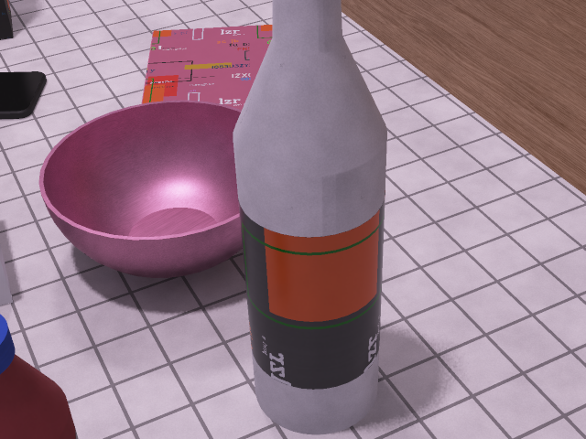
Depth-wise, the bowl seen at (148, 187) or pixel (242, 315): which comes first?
pixel (242, 315)
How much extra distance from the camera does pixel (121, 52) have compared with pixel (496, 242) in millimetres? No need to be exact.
about 258 mm
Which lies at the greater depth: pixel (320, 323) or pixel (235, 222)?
pixel (235, 222)
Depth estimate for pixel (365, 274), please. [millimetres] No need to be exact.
about 463 mm
